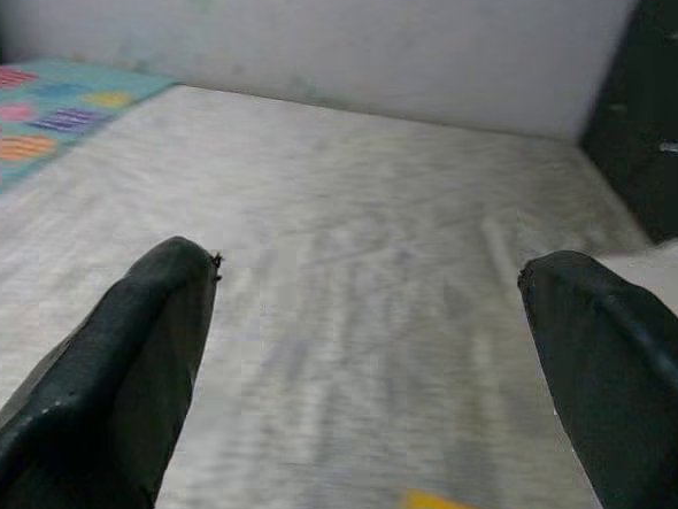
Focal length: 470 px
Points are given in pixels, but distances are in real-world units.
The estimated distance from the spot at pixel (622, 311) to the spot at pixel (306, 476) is 457 mm.
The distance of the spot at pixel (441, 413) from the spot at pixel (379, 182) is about 565 mm.
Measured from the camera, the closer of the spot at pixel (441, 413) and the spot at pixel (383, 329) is the spot at pixel (441, 413).
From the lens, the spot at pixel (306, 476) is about 470 mm away.
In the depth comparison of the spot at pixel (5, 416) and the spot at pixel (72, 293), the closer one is the spot at pixel (5, 416).
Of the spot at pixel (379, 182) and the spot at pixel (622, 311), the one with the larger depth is the spot at pixel (379, 182).
